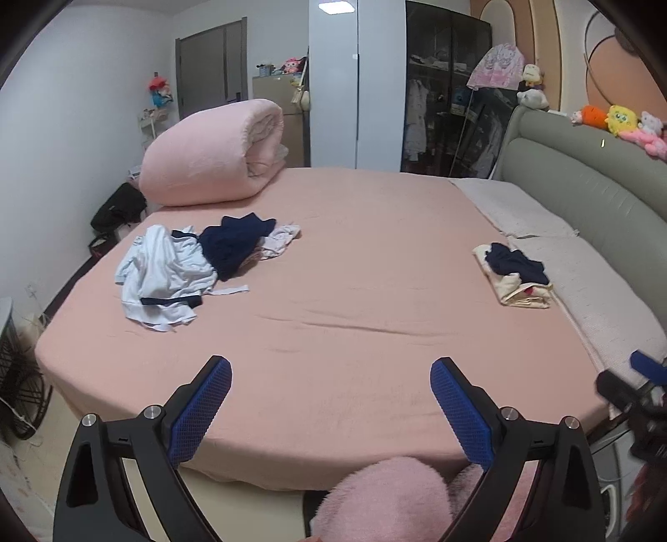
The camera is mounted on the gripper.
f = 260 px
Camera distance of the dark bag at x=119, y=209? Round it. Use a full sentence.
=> The estimated depth of the dark bag at x=119, y=209 from the camera is 146cm.
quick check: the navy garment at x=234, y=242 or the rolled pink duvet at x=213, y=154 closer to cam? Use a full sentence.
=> Between the navy garment at x=234, y=242 and the rolled pink duvet at x=213, y=154, the one that comes first in depth is the navy garment.
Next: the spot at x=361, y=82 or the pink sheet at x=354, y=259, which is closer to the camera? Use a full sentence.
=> Of the spot at x=361, y=82 and the pink sheet at x=354, y=259, the lower depth value goes to the pink sheet at x=354, y=259.
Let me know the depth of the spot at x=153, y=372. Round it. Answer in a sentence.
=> The distance from the camera to the spot at x=153, y=372 comes out to 38cm.
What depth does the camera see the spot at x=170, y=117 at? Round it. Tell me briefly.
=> The spot at x=170, y=117 is at a depth of 201cm.
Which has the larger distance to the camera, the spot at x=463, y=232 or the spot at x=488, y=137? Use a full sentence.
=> Of the spot at x=463, y=232 and the spot at x=488, y=137, the one with the larger depth is the spot at x=488, y=137.
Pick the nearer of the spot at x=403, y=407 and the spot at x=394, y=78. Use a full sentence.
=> From the camera's viewpoint, the closer of the spot at x=403, y=407 and the spot at x=394, y=78 is the spot at x=403, y=407.
